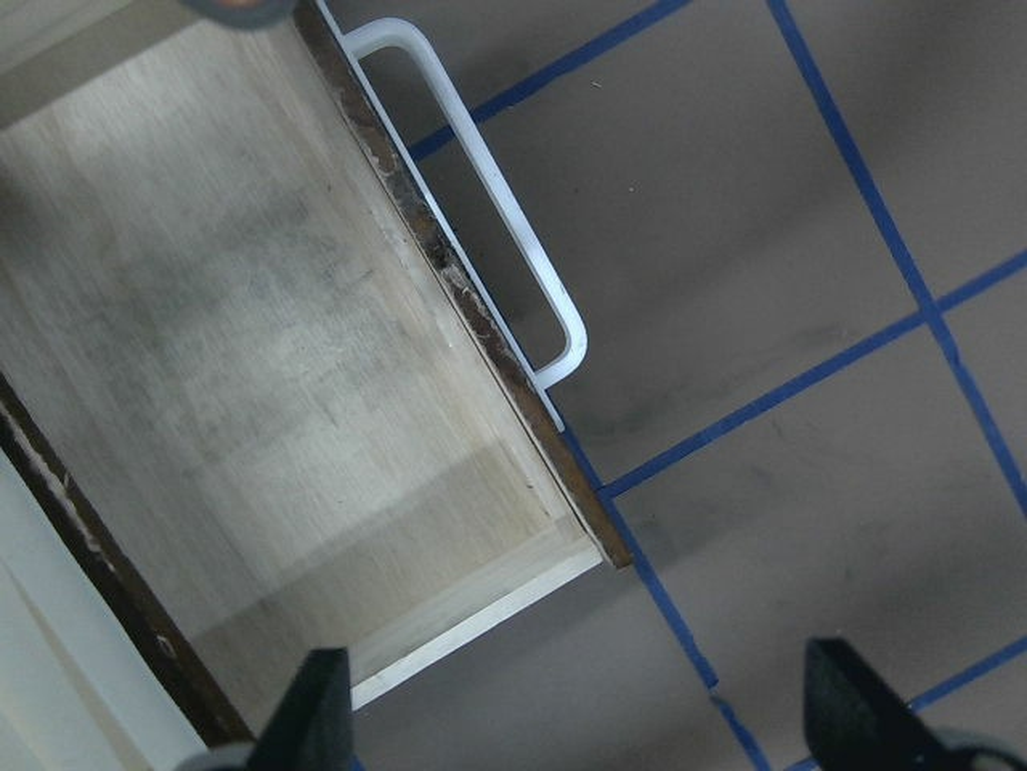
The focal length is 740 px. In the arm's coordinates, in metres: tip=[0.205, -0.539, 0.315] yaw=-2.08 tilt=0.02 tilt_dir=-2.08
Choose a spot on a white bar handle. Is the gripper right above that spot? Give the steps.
White bar handle: pixel (387, 32)
Where the gripper would land: (538, 484)
Error right in the image ~ -0.058 m
Error up in the image ~ 0.190 m
Image right, in the arm's axes = (cos(yaw), sin(yaw)) = (cos(-2.08), sin(-2.08)) = (-0.487, -0.873)
Image up, in the arm's axes = (-sin(yaw), cos(yaw)) = (0.873, -0.487)
Move = error right * image right + error up * image up = -0.058 * (-0.487, -0.873) + 0.190 * (0.873, -0.487) = (0.194, -0.042) m
Target = tip + move = (0.205, -0.539) + (0.194, -0.042) = (0.399, -0.581) m
Distance to move = sqrt(0.194**2 + (-0.042)**2) = 0.198 m
Lined up (within 0.02 m)? 0.198 >= 0.02, so no
